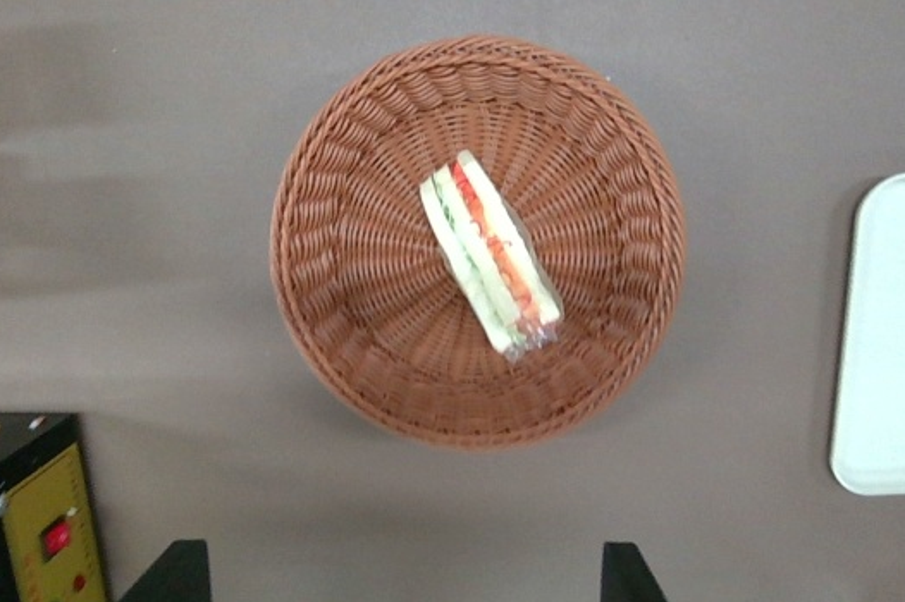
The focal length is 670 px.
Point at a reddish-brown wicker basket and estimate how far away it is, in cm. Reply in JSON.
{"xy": [381, 320], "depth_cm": 53.2}
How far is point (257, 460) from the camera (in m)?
0.580
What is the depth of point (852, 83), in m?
0.486
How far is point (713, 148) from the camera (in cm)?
50.1
